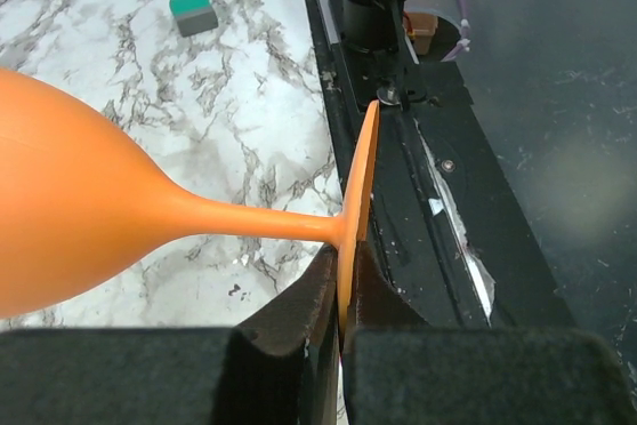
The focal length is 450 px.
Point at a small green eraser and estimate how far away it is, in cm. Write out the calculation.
Pixel: (191, 9)
Edges: (175, 18), (211, 7)
Span in pixels = sqrt((211 - 175)**2 + (18 - 7)**2) = 38 px
True span ~ 4.1 cm
Distance from the camera = focal length * true span / span in pixels = 450 * 4.1 / 38 = 48.6 cm
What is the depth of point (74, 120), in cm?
12.0
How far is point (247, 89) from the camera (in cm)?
45.5
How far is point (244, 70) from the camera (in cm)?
47.0
